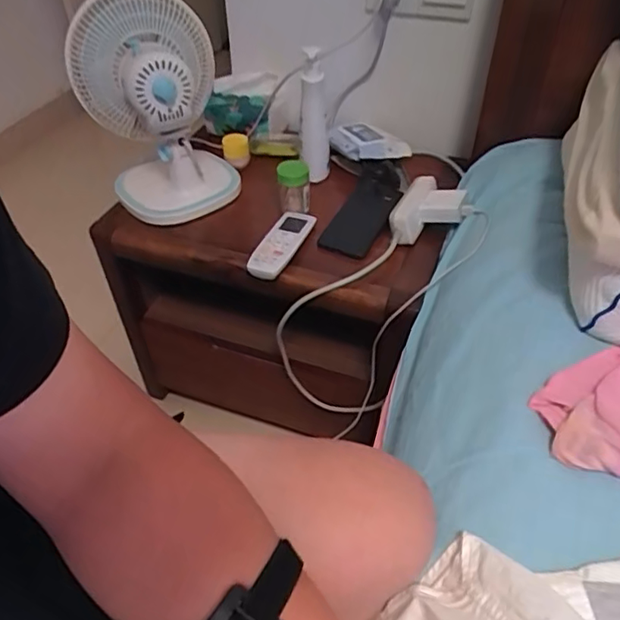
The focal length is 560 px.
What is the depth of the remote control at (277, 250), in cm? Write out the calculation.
Opposite edges: (303, 213), (256, 278)
True span parallel to the image plane: about 11.4 cm
Span in the image = sqrt((303 - 256)^2 + (278 - 213)^2) = 80 px
Distance from the camera = focal length * true span / span in the image = 560 * 11.4 / 80 = 79.8 cm
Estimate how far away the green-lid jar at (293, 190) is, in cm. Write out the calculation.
Opposite edges: (291, 159), (295, 212)
True span parallel to the image plane: about 8.1 cm
Span in the image = sqrt((295 - 291)^2 + (212 - 159)^2) = 53 px
Distance from the camera = focal length * true span / span in the image = 560 * 8.1 / 53 = 85.6 cm
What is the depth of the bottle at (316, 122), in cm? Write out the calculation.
Opposite edges: (314, 46), (314, 183)
True span parallel to the image plane: about 22.1 cm
Span in the image = 183 - 46 = 137 px
Distance from the camera = focal length * true span / span in the image = 560 * 22.1 / 137 = 90.3 cm
